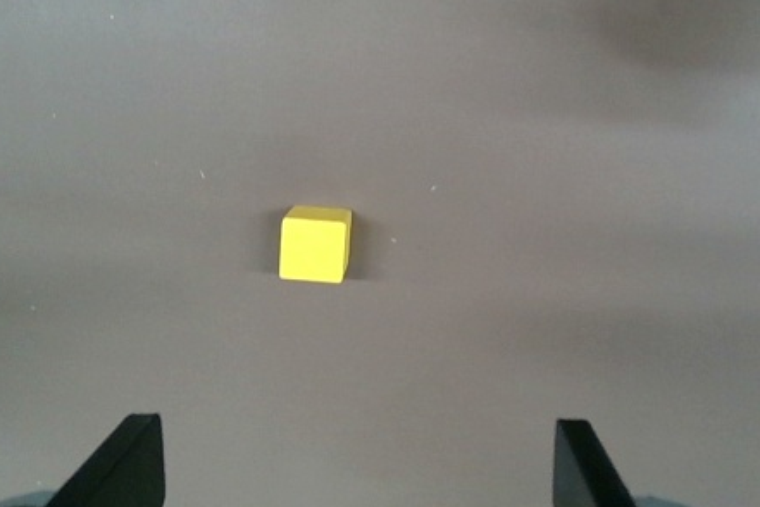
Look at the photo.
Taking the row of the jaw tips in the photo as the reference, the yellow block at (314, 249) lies above it.
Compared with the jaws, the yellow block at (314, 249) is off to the left.
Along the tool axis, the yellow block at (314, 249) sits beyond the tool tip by 13.9 inches.
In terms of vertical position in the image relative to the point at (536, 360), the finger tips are further down.
